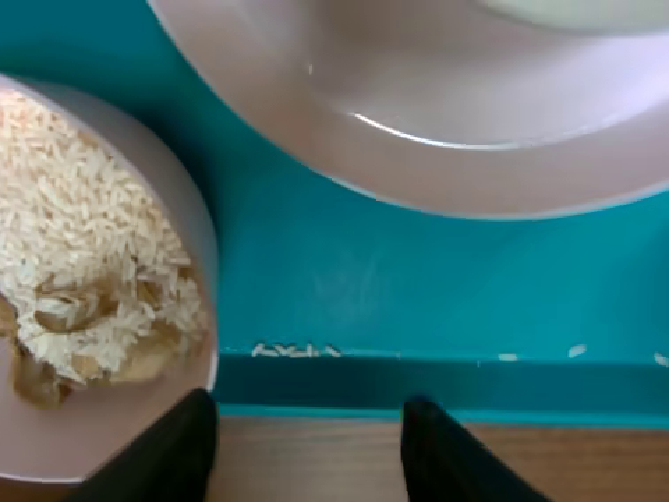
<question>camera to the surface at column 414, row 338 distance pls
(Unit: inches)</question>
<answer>About 6.4 inches from the camera.</answer>
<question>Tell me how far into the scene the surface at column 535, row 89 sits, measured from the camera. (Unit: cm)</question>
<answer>Its depth is about 12.0 centimeters.</answer>
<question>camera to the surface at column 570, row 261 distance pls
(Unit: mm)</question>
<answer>Close to 149 millimeters.</answer>
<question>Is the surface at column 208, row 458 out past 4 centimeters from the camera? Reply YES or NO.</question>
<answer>YES</answer>
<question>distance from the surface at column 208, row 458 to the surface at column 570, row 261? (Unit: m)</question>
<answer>0.123 meters</answer>
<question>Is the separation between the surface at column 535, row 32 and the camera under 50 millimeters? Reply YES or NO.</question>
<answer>NO</answer>
